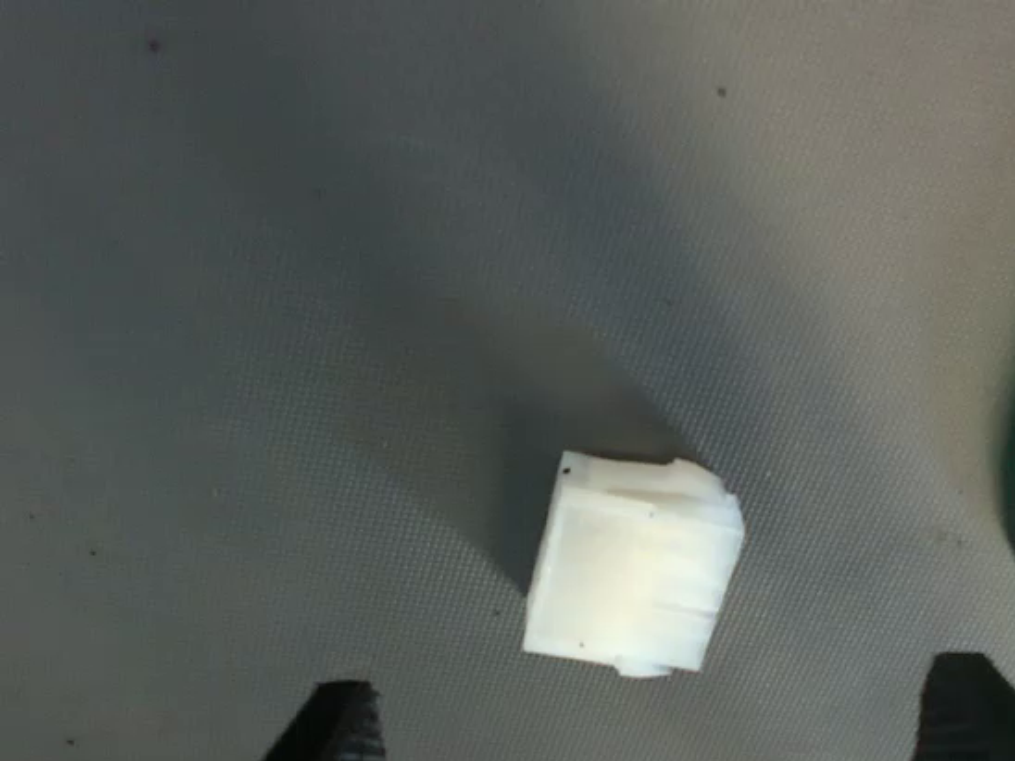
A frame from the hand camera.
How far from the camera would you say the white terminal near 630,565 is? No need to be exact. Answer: 6in
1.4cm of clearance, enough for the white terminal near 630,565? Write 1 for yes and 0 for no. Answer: 0
